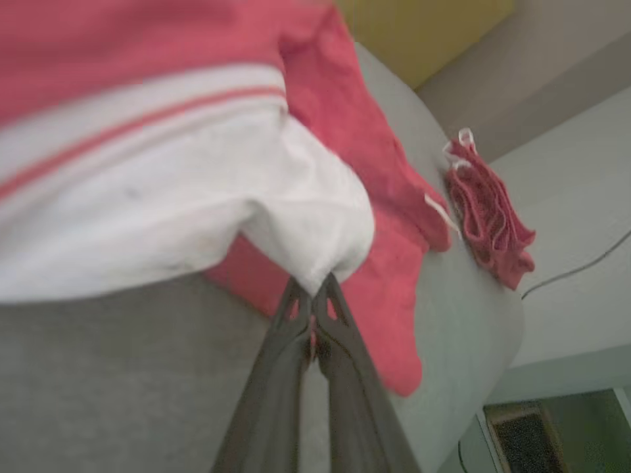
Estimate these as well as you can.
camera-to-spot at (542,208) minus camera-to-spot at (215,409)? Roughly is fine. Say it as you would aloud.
Sixty-eight centimetres.
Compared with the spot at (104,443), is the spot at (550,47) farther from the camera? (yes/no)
Yes.
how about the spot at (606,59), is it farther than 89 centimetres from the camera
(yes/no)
No.
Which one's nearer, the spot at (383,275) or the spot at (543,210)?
The spot at (383,275).
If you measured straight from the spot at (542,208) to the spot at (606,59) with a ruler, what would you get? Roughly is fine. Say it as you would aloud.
Thirty-four centimetres.
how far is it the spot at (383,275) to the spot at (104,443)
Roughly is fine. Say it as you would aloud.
Fourteen centimetres.
